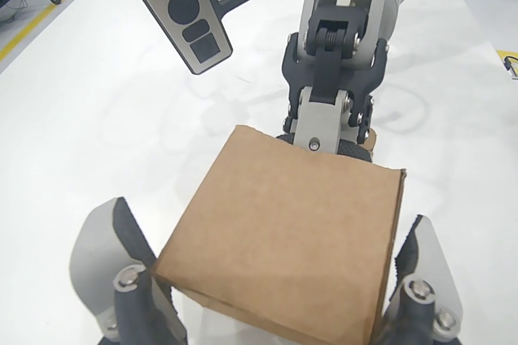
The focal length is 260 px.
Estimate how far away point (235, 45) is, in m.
0.301
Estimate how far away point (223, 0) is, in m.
0.168
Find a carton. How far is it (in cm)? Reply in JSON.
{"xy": [285, 239], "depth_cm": 9.5}
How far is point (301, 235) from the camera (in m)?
0.097
